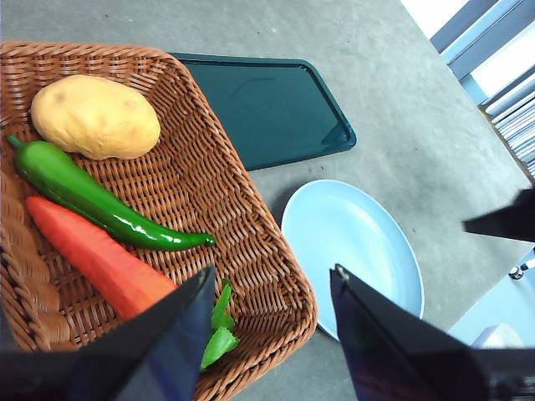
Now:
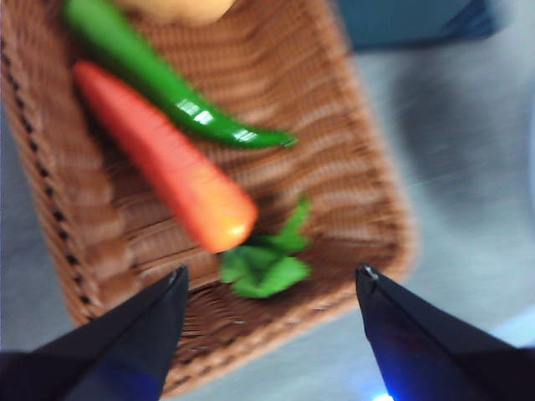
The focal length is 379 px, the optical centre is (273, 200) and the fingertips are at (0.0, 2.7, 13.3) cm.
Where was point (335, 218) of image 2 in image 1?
[254, 297]
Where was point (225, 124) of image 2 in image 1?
[158, 231]
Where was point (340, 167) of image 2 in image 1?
[254, 254]
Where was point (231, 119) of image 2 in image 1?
[162, 227]
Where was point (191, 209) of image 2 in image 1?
[134, 302]
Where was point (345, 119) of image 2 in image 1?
[253, 216]
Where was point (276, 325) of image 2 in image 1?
[220, 387]
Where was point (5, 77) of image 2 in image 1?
out of view
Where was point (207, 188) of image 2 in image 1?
[148, 283]
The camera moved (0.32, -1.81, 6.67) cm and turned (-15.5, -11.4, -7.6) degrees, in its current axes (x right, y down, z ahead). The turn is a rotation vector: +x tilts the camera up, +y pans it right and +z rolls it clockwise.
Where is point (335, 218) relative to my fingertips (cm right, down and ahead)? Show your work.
Same point in image 1: (254, 297)
Lens distortion: small
Corrected for the turn = (254, 297) rotated by (15.5, 11.4, 7.6) degrees = (324, 194)
Parallax in y = 194 - 218 = -24 px
Pixels from centre = 194 - 200 = -6 px
Depth = (focal length * move down - pixels from centre * move ahead) / parallax = (379 * (-1.81) - (-6) * 6.67) / (-24) = (-685.99 - (-40.02)) / (-24) = -645.97 / (-24) = 26.9 cm
Right of the camera = (x - centre x) * depth / focal length = (335 - 273) * 26.9 / 379 = 4.4 cm
Down from the camera = (y - centre y) * depth / focal length = (218 - 200) * 26.9 / 379 = 1.3 cm
From the fingertips = (right, down, depth) - fingertips = (4.4, 1.3, 26.9) - (0.0, 2.7, 13.3) = (4.4, -1.4, 13.6) cm
Between the fingers? no
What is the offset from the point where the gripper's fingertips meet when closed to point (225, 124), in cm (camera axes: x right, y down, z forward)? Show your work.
Same point in image 1: (158, 231)
Lens distortion: small
Corrected for the turn = (158, 231) rotated by (15.5, 11.4, 7.6) degrees = (239, 118)
Parallax in x = 239 - 225 = 14 px
Pixels from centre = 239 - 273 = -34 px
Depth = (focal length * move right - pixels from centre * move ahead) / parallax = (379 * 0.32 - (-34) * 6.67) / 14 = (121.28 - (-226.78)) / 14 = 348.06 / 14 = 24.9 cm
Right of the camera = (x - centre x) * depth / focal length = (225 - 273) * 24.9 / 379 = -3.2 cm
Down from the camera = (y - centre y) * depth / focal length = (124 - 200) * 24.9 / 379 = -5.0 cm
From the fingertips = (right, down, depth) - fingertips = (-3.2, -5.0, 24.9) - (0.0, 2.7, 13.3) = (-3.2, -7.7, 11.6) cm
Between the fingers? no
